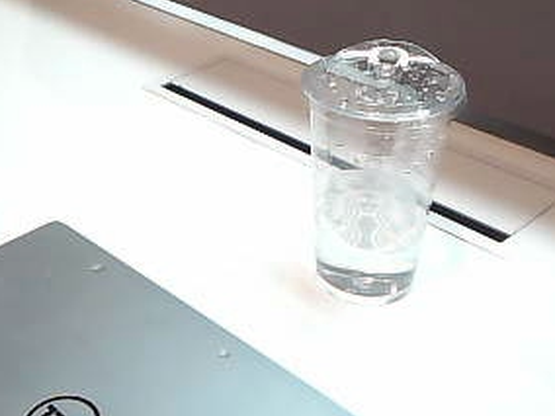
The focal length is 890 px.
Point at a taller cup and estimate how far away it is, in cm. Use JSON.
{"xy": [382, 98], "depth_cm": 50.8}
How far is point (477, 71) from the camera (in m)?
0.75
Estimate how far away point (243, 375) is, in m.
0.49
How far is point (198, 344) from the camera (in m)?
0.51
